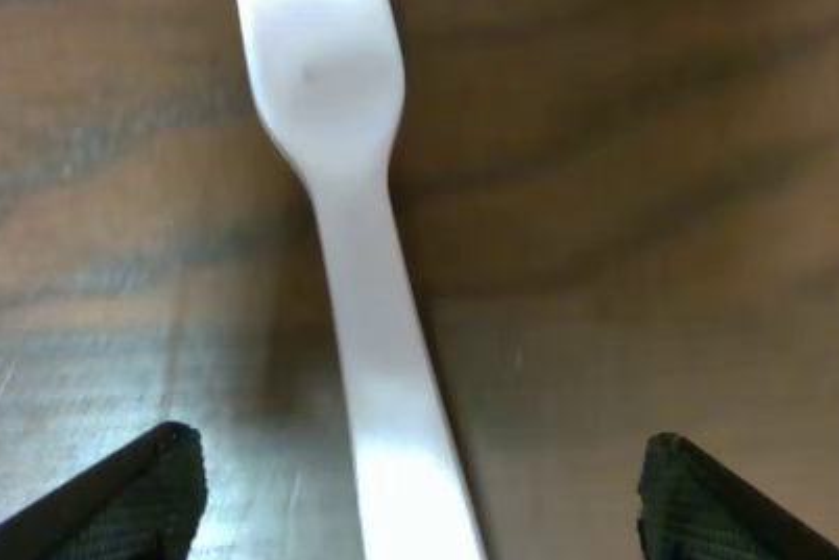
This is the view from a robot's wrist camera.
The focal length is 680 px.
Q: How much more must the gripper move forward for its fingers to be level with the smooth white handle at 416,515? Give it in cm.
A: Approx. 1.9 centimeters.
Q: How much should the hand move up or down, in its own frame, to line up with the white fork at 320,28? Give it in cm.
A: Up 5.5 centimeters.
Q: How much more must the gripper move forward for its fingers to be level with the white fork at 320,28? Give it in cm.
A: Approx. 4.8 centimeters.
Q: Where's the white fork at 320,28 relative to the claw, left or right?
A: Left.
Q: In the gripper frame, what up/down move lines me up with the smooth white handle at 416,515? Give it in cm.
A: Down 2.7 centimeters.
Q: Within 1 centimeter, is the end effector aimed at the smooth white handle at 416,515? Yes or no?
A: No.
